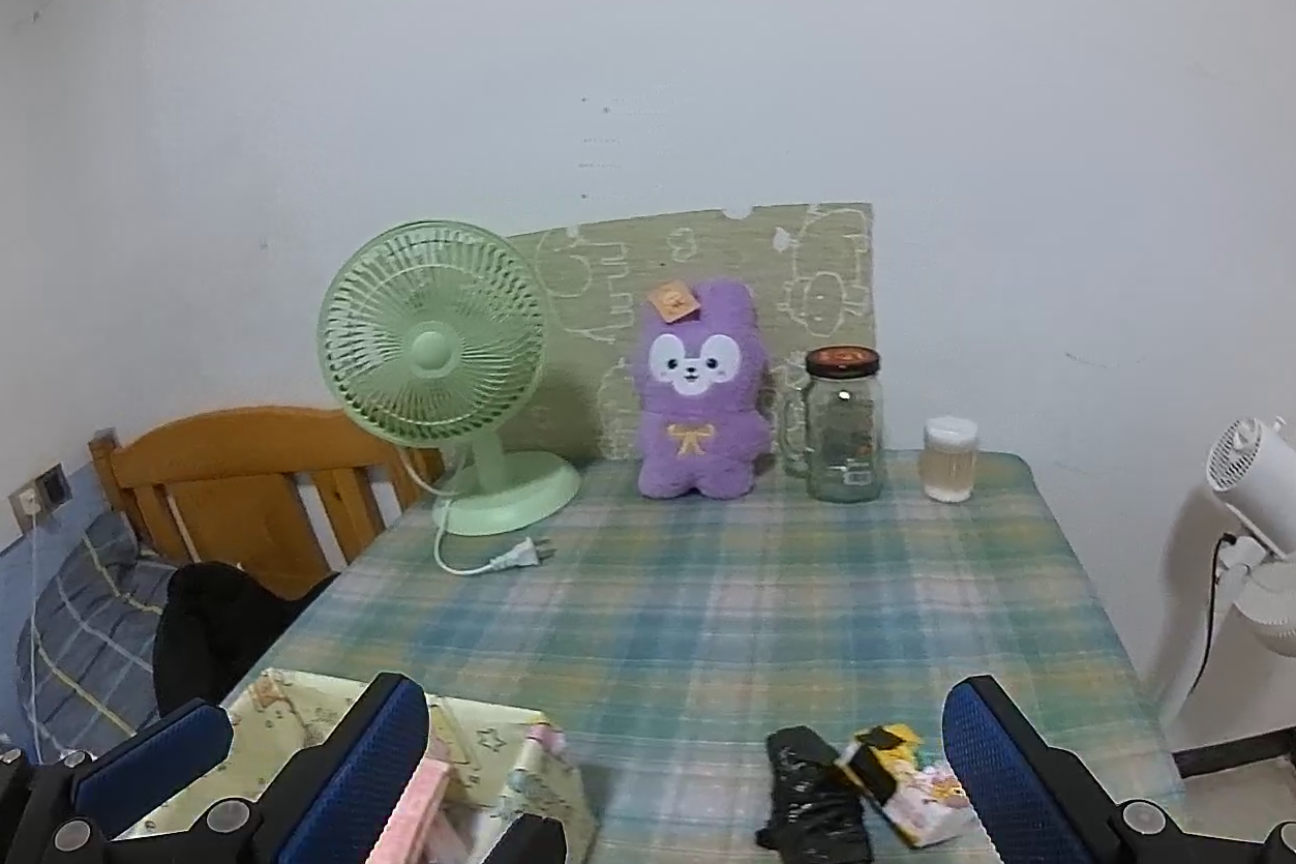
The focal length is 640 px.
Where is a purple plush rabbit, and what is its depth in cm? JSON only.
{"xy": [698, 411], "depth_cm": 62.1}
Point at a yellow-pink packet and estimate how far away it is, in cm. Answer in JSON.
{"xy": [915, 783], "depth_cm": 27.9}
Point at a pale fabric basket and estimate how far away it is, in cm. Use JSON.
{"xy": [550, 786], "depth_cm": 26.7}
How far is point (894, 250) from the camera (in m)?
0.606
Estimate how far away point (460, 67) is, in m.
0.573
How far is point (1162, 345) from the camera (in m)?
0.577
